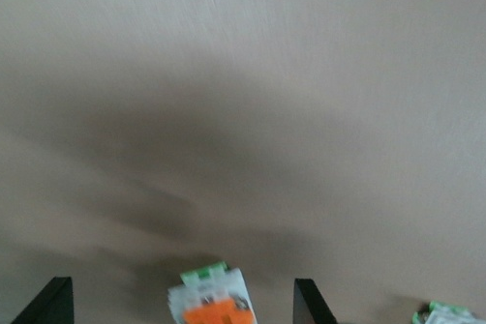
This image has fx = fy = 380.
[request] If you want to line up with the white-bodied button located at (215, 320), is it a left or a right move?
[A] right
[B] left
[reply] A
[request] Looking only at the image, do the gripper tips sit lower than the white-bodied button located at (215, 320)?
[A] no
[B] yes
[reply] A
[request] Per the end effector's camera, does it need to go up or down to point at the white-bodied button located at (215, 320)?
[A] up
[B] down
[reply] B
